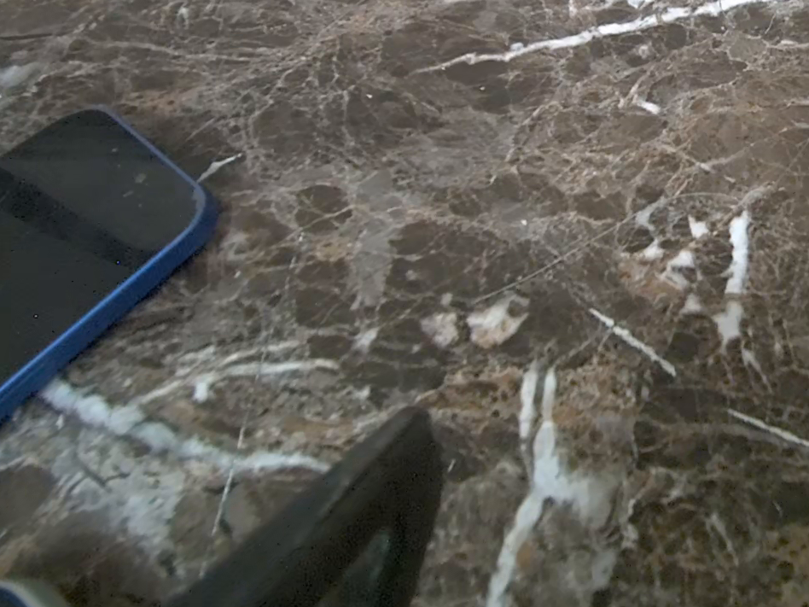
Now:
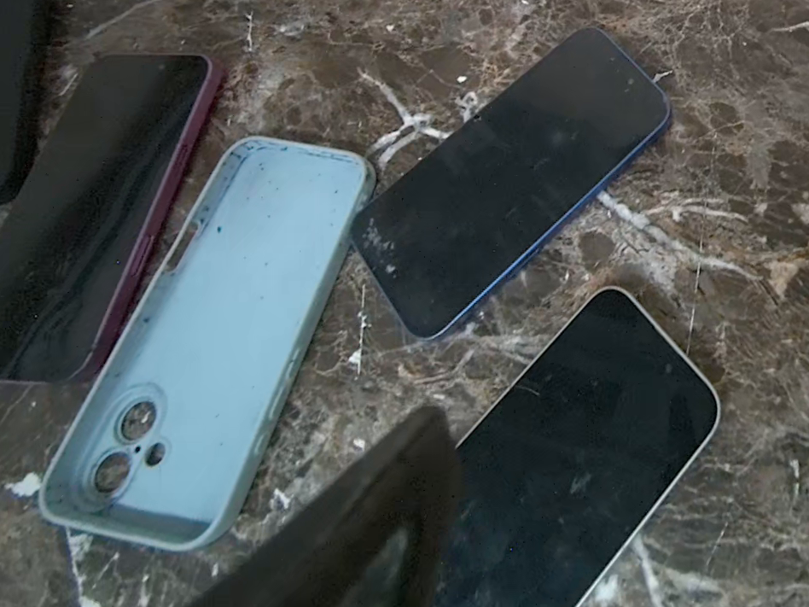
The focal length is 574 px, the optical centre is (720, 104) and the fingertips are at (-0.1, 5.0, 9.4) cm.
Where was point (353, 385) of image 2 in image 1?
out of view
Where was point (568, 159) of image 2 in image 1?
out of view
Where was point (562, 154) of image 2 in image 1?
out of view
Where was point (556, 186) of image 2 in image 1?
out of view
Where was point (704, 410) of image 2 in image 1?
out of view
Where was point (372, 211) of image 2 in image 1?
out of view
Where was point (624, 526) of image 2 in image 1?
out of view
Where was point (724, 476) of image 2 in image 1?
out of view
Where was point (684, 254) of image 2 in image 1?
[204, 462]
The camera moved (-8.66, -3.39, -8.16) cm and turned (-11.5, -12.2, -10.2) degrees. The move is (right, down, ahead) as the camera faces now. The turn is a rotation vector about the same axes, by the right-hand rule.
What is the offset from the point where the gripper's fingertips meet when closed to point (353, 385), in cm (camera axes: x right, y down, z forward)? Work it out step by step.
Match in image 1: out of view, so can't triangulate
Depth by eye ~ 24.1 cm
Right of the camera ~ -15.5 cm
Down from the camera ~ 11.1 cm
From the fingertips = (right, down, depth) - fingertips = (-15.5, 11.1, 24.1) - (-0.1, 5.0, 9.4) = (-15.4, 6.1, 14.7) cm
Between the fingers? no
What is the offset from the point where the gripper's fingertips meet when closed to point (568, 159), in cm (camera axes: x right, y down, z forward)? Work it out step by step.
Match in image 1: out of view, so can't triangulate
Depth by eye ~ 27.0 cm
Right of the camera ~ -7.2 cm
Down from the camera ~ 2.4 cm
From the fingertips = (right, down, depth) - fingertips = (-7.2, 2.4, 27.0) - (-0.1, 5.0, 9.4) = (-7.1, -2.6, 17.6) cm
Between the fingers? no
